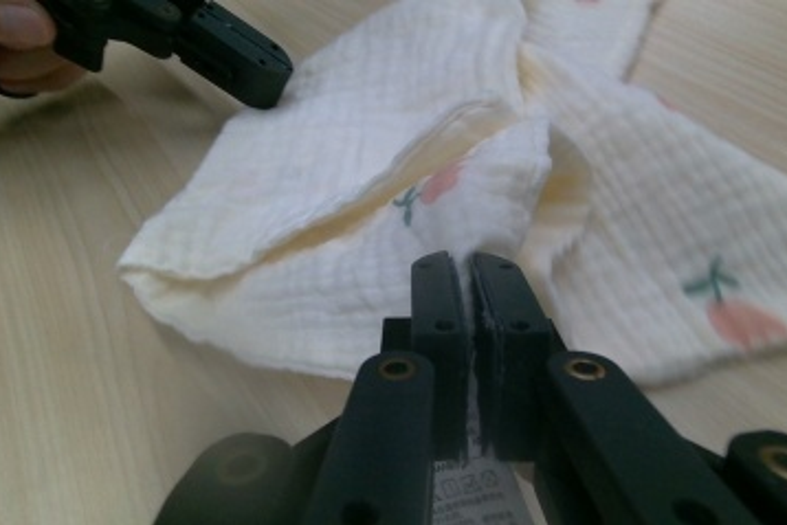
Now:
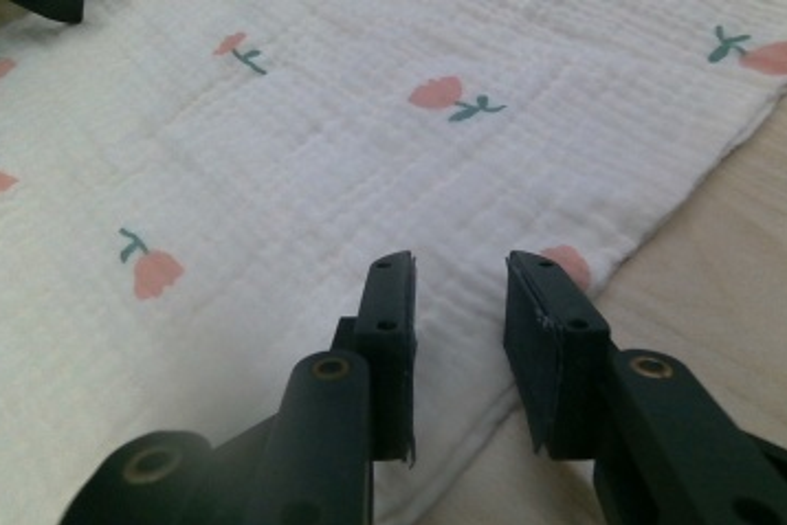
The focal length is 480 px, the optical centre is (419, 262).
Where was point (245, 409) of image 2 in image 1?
hidden
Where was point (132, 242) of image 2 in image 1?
moved
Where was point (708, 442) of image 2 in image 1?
on the gripper
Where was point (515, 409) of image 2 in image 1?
moved
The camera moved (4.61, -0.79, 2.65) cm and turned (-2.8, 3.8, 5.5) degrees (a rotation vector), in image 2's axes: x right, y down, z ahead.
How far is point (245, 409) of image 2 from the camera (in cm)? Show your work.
In image 1: hidden, so can't triangulate
Depth: about 9.6 cm
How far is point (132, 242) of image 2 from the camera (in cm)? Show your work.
In image 1: it moved, so can't triangulate
Depth: about 14.4 cm
